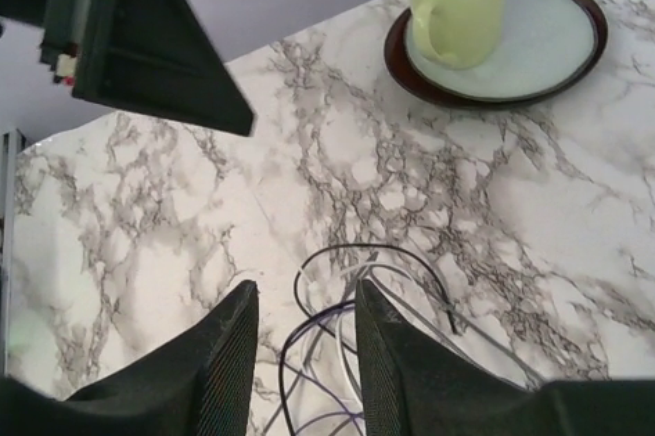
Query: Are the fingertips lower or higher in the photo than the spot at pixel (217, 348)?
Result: The fingertips are higher in the photo.
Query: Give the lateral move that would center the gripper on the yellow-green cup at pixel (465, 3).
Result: My estimate is 12.8 cm right.
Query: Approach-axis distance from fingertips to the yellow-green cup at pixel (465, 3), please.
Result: I'd say 34.3 cm.
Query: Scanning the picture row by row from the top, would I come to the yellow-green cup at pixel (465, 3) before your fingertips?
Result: Yes.
